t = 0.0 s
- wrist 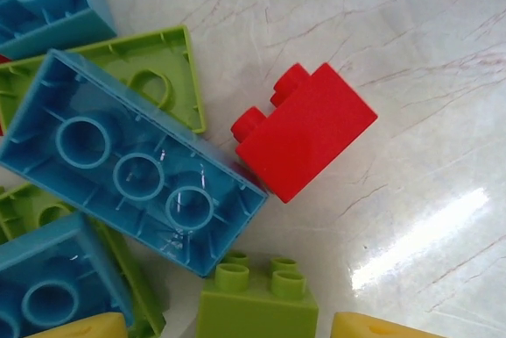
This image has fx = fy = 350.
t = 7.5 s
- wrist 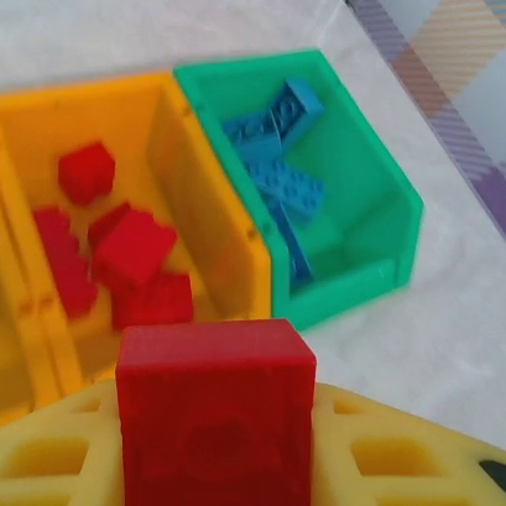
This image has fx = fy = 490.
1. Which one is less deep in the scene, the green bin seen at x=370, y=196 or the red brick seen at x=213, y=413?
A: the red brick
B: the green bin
A
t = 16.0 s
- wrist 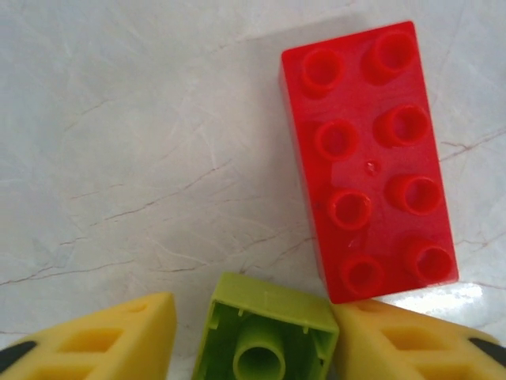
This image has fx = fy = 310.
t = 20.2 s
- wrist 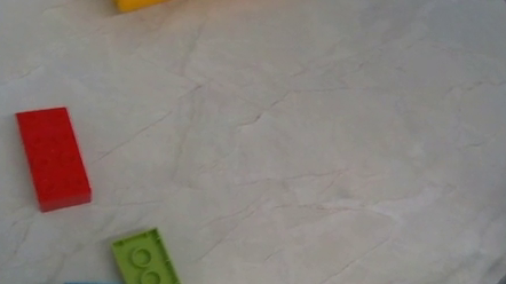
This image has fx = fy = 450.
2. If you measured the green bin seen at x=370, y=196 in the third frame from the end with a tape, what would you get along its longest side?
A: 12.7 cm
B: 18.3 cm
B
